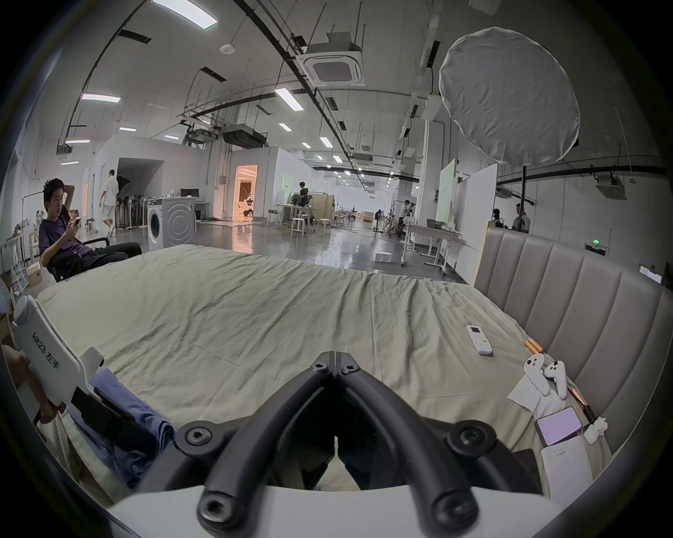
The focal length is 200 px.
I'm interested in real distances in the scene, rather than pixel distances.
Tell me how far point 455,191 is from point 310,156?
6191 millimetres

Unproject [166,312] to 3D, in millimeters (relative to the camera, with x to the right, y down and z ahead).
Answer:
(-470, 121, 409)

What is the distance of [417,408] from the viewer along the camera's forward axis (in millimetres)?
273

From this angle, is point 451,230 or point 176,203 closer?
point 176,203

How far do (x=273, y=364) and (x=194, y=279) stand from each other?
54.1 centimetres

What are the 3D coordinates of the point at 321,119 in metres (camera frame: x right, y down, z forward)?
(-0.558, -5.439, 5.910)

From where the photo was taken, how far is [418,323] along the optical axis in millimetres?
556

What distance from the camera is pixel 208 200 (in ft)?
20.770

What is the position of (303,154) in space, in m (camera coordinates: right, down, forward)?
(-1.414, -4.787, 7.347)

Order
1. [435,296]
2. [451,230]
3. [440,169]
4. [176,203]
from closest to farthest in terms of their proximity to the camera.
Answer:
1. [435,296]
2. [176,203]
3. [451,230]
4. [440,169]

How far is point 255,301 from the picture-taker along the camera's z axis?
0.575 m

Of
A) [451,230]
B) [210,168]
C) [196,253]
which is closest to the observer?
[196,253]

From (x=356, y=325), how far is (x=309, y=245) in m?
3.844

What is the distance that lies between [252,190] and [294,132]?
2.902 m

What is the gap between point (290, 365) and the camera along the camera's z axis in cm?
35.3

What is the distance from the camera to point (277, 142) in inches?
265.82

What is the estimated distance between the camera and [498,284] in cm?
71.7

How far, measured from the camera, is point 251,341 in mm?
400

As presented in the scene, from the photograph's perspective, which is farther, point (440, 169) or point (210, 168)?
point (210, 168)

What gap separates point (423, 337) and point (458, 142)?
7277 millimetres

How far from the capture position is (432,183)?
5.112m

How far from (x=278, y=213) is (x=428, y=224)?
4.838 metres

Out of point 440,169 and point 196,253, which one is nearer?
point 196,253
